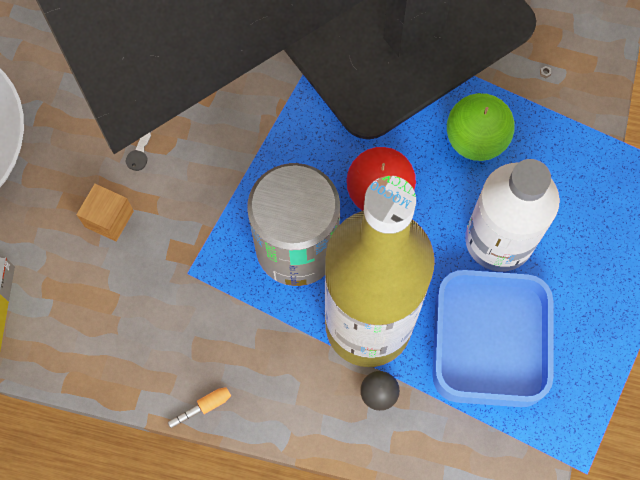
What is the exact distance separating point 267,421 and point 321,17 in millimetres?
345

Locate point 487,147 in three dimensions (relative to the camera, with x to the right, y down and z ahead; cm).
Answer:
(14.8, -8.2, 87.5)

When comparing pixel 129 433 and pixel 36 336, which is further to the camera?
pixel 129 433

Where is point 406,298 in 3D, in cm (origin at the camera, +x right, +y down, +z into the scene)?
(5.9, 4.0, 67.4)

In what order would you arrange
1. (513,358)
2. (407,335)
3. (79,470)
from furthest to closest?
(79,470), (513,358), (407,335)

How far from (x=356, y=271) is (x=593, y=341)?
11.92 inches

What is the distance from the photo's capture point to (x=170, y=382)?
85.2 cm

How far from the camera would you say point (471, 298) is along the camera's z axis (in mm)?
871

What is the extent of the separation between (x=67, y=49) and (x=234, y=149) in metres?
0.283

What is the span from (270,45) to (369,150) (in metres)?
0.127

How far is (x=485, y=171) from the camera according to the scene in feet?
2.996

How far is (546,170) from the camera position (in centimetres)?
75.7

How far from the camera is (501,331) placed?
861 mm

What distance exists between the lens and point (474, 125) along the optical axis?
869mm

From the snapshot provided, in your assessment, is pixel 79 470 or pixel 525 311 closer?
pixel 525 311

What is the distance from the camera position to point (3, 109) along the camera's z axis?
916mm

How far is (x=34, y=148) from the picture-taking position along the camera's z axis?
0.924 m
